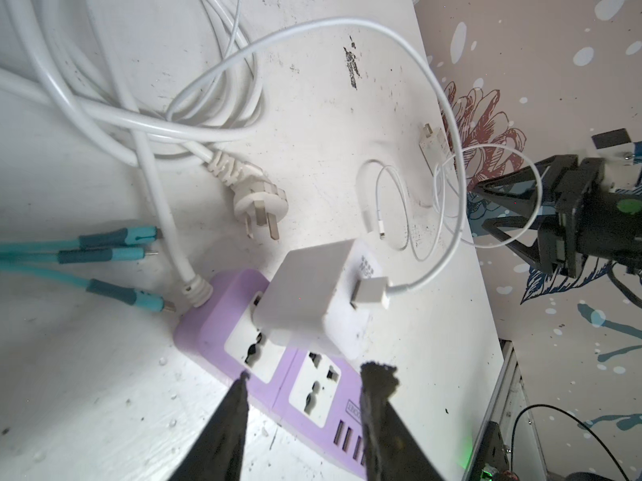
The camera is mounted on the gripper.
- farther from camera: the three-pin plug @ 256,203 than the power strip @ 229,287? Answer in JSON.
- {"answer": true}
- the depth at the white charger @ 306,292, in cm? Round it. Answer in JSON.
- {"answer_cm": 12}
- Would you say pixel 109,433 sits under 20 centimetres away from the camera? Answer in JSON.
- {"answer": true}
- Please determine whether pixel 598,346 is closer to the camera than pixel 107,315. Answer in JSON.
- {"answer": false}
- Kindly provide the distance between the white charger @ 306,292 and the three-pin plug @ 256,203. Report lengths in cm. Round it. Answer in JSON.
- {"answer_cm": 7}
- So how far away from us is pixel 29,248 in this picture, in cm? Round it. Answer in JSON.
- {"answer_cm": 10}
- Need depth of pixel 224,350 from the camera. Report lengths in cm. Round it. Answer in JSON.
- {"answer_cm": 13}
